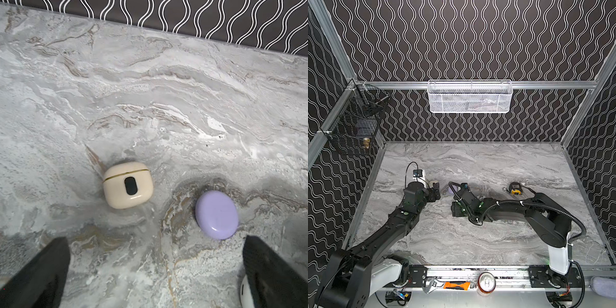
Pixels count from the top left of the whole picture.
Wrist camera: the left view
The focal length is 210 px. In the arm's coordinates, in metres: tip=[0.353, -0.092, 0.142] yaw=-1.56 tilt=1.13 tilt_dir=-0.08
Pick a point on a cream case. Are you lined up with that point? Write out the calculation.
Cream case: at (127, 185)
Spot straight below the gripper: (128, 278)
Error right in the image ≈ -0.009 m
Error up in the image ≈ 0.075 m
Image right, in the arm's axes = (cos(yaw), sin(yaw)) = (cos(-1.56), sin(-1.56)) = (0.011, -1.000)
Image up, in the arm's axes = (-sin(yaw), cos(yaw)) = (1.000, 0.011)
Move = error right × image right + error up × image up = -0.009 × (0.011, -1.000) + 0.075 × (1.000, 0.011) = (0.075, 0.010) m
Target = tip + move = (0.353, -0.092) + (0.075, 0.010) = (0.428, -0.082) m
Length of the move = √(0.075² + 0.010²) = 0.076 m
Lined up (within 0.02 m)? 0.076 ≥ 0.02, so no
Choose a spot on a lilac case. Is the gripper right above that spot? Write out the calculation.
Lilac case: at (216, 214)
Spot straight below the gripper: (128, 278)
Error right in the image ≈ 0.091 m
Error up in the image ≈ 0.054 m
Image right, in the arm's axes = (cos(yaw), sin(yaw)) = (cos(-1.56), sin(-1.56)) = (0.011, -1.000)
Image up, in the arm's axes = (-sin(yaw), cos(yaw)) = (1.000, 0.011)
Move = error right × image right + error up × image up = 0.091 × (0.011, -1.000) + 0.054 × (1.000, 0.011) = (0.055, -0.090) m
Target = tip + move = (0.353, -0.092) + (0.055, -0.090) = (0.408, -0.182) m
Length of the move = √(0.055² + (-0.090)²) = 0.105 m
Lined up (within 0.02 m)? 0.105 ≥ 0.02, so no
